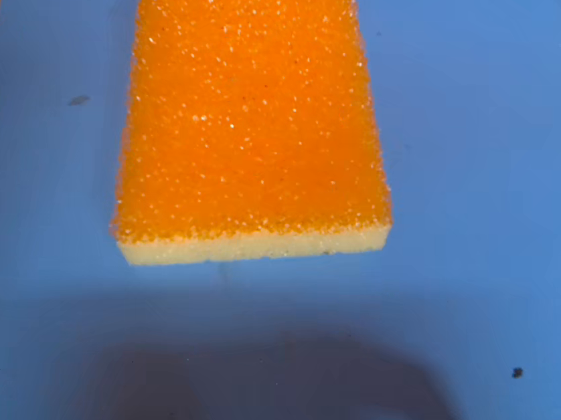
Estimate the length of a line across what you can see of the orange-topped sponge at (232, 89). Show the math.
Actual size ≈ 6.7 cm
Edges: (129, 94), (369, 83)
Size in the image = √((369 − 129)² + (94 − 83)²) = 240 px
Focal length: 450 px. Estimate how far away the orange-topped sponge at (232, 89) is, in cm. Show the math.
Distance = focal length × actual size / size in the image = 450 × 6.7 / 240 = 12.6 cm
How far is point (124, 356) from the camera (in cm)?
11.4
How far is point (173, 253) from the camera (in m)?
0.116
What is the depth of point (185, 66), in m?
0.130
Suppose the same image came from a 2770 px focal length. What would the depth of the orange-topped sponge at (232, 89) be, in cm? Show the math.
Distance = focal length × actual size / size in the image = 2770 × 6.7 / 240 = 77.3 cm
